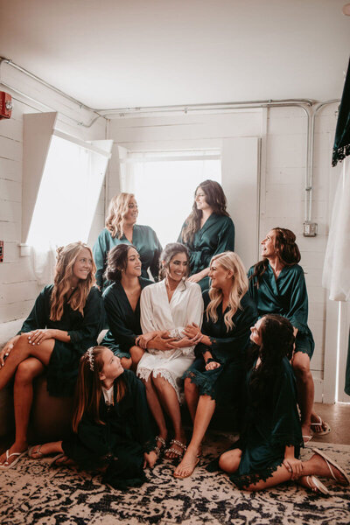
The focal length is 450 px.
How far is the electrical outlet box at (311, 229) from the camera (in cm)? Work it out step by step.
Endpoints: (310, 221), (310, 237)
Real size ≈ 13.9 cm
Apparent size = 237 - 221 = 16 px
Distance = focal length × real size / apparent size = 450 × 13.9 / 16 = 390.9 cm
